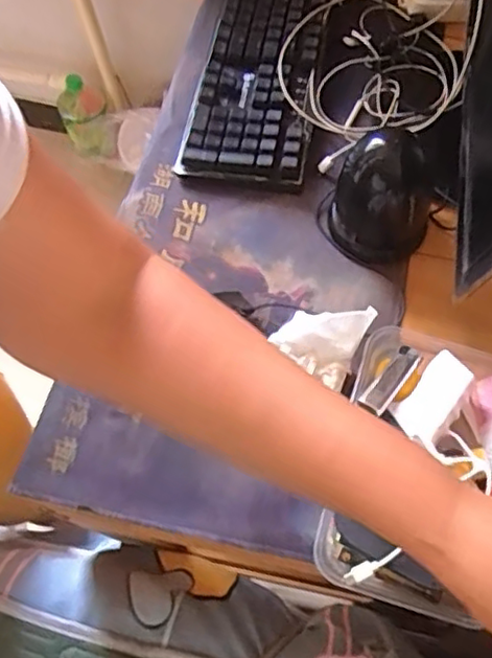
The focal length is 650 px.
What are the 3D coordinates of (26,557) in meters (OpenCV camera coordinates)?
(-0.232, 0.241, 0.735)

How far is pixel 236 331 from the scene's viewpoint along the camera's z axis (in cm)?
33.8

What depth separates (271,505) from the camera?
0.54m

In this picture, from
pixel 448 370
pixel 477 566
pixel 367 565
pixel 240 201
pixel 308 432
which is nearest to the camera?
pixel 477 566

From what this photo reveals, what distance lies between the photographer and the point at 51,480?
555mm

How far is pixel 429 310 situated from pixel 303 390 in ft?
1.05

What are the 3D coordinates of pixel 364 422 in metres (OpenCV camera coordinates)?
(0.059, 0.046, 0.323)

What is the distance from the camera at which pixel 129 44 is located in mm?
1141

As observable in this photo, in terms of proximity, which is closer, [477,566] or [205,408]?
[477,566]

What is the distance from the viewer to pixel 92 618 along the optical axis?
2.232 feet

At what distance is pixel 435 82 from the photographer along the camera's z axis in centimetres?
68.0

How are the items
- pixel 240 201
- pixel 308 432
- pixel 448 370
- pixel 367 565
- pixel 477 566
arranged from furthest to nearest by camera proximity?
pixel 240 201, pixel 448 370, pixel 367 565, pixel 308 432, pixel 477 566

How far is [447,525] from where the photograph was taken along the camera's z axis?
0.29m

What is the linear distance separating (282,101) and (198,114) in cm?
8.7

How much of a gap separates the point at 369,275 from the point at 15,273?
371 mm

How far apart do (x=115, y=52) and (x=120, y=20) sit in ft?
0.20

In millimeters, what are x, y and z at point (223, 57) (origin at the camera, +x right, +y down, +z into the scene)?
(-25, -294, 692)

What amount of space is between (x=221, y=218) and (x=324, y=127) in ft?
0.46

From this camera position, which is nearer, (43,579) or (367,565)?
(367,565)

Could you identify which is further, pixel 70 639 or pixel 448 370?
pixel 70 639

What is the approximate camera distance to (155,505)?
0.55 metres

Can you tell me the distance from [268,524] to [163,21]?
896 millimetres

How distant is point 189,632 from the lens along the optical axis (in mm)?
669
